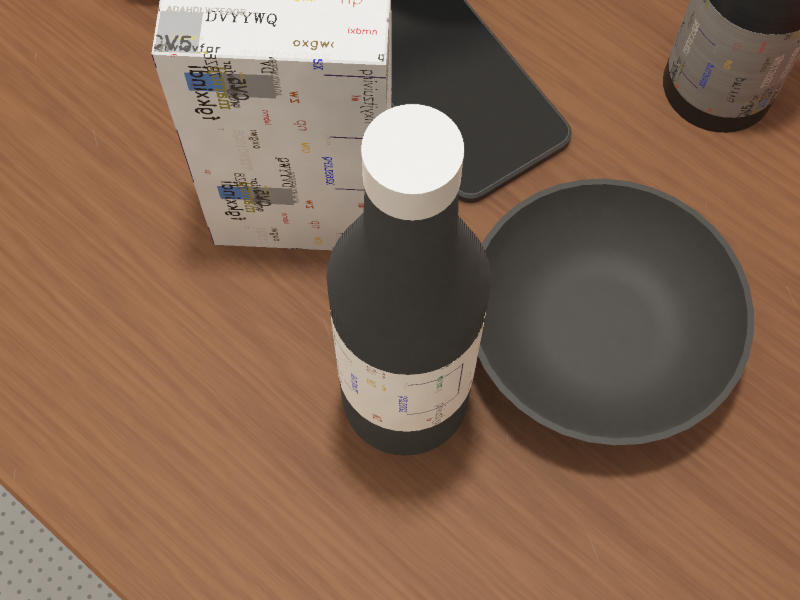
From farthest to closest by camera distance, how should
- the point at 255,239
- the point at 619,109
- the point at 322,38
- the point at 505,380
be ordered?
the point at 619,109
the point at 255,239
the point at 505,380
the point at 322,38

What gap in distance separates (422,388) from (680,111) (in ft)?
0.81

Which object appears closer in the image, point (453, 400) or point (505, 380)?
point (453, 400)

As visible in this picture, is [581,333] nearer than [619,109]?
Yes

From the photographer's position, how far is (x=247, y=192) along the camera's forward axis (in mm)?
533

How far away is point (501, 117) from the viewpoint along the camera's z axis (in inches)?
23.91

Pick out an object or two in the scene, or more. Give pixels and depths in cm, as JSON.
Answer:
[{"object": "bowl", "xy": [614, 312], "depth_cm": 57.1}]

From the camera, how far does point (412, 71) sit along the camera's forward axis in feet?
2.03

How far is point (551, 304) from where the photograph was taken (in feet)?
1.88

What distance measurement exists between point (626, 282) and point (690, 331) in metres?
0.04

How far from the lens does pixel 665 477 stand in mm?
544

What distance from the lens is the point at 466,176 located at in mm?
594

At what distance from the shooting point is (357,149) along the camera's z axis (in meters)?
0.49

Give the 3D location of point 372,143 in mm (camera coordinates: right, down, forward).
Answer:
(-8, -46, 346)

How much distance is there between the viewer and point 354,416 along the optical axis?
0.53m

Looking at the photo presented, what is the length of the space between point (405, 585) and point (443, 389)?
0.354 ft

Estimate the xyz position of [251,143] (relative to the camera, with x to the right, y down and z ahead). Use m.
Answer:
(-0.062, -0.065, 0.492)

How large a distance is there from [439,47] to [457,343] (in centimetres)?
24.7
